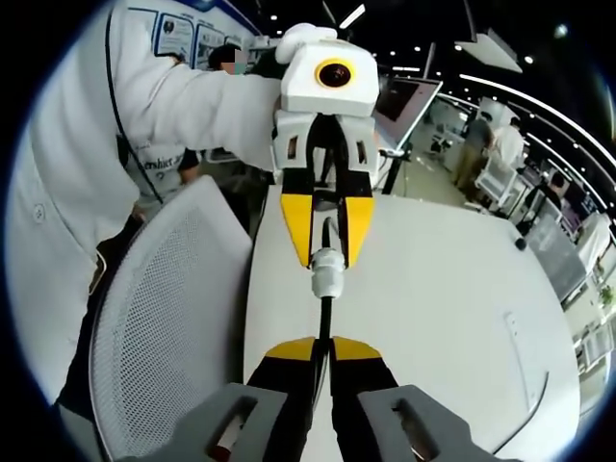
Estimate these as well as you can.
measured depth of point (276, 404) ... 1.8 inches
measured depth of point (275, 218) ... 17.3 inches
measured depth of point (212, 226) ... 11.1 inches
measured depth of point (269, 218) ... 17.1 inches
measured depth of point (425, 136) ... 150.5 inches
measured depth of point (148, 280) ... 6.6 inches
